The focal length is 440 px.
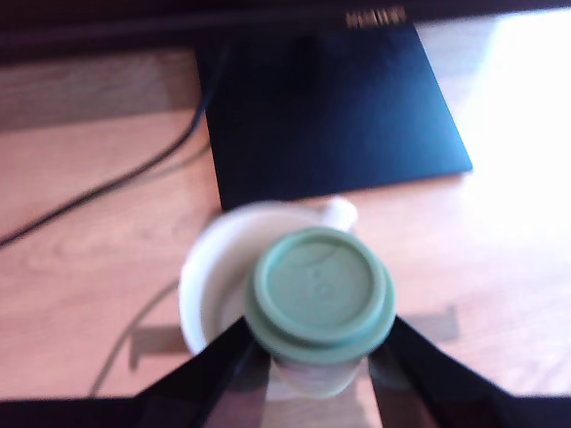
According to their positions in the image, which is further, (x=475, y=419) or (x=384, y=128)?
(x=384, y=128)

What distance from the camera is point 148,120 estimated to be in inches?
12.81

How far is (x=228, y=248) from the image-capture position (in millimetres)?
216

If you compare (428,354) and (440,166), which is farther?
(440,166)

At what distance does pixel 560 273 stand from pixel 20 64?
1.090 ft

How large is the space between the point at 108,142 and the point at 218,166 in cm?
8.0

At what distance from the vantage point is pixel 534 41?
38.1cm

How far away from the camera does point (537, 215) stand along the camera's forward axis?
309mm

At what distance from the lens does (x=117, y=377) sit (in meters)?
0.25

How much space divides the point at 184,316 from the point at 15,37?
14.1cm

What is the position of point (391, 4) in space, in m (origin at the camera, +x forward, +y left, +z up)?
(0.215, -0.052, 0.102)

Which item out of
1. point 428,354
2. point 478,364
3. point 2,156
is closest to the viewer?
point 428,354

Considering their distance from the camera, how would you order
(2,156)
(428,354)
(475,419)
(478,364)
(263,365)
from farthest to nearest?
(2,156) → (478,364) → (263,365) → (428,354) → (475,419)

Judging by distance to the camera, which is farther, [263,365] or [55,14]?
[55,14]

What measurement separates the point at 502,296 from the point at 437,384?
23.0 cm

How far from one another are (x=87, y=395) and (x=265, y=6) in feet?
0.73

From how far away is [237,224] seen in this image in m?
0.21

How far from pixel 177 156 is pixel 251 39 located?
12.1 cm

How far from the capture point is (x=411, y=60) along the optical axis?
1.162 feet

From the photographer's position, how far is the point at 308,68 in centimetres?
34.5

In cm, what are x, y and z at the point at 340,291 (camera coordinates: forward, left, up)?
(10.2, -1.3, -1.8)

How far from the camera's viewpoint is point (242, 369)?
0.10 m

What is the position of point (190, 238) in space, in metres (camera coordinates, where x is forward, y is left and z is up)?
(0.289, 0.061, -0.016)
